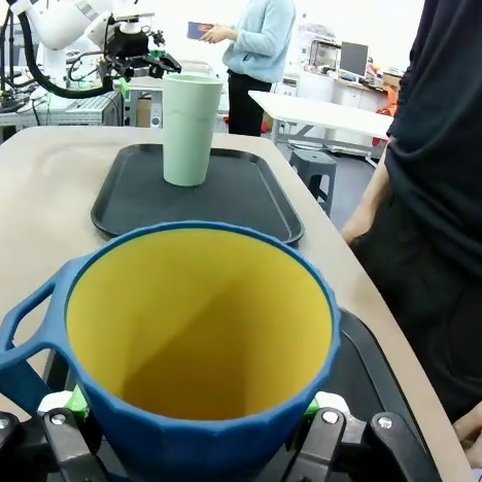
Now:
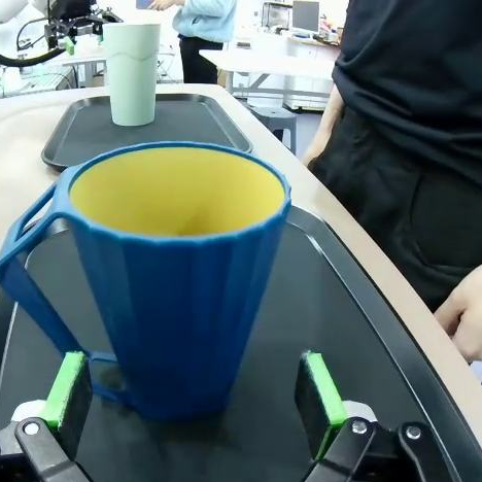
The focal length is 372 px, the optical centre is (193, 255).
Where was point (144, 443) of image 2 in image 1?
out of view
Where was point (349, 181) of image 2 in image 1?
[391, 278]
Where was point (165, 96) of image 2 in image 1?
[217, 150]
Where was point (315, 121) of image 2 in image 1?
[353, 167]
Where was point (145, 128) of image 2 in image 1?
[195, 188]
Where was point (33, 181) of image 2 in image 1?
[79, 243]
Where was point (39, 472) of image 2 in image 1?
on the gripper
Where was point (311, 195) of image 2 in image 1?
[355, 293]
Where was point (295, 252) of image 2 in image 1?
[335, 365]
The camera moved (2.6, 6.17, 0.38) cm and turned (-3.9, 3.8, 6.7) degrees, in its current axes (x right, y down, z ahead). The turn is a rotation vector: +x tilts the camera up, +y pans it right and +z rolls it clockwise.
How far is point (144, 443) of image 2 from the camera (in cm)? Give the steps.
In image 1: out of view, so can't triangulate
Estimated depth ~ 16.9 cm
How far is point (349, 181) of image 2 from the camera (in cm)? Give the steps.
In image 1: (391, 278)
Lens distortion: too large to triangulate
Estimated depth ~ 40.6 cm
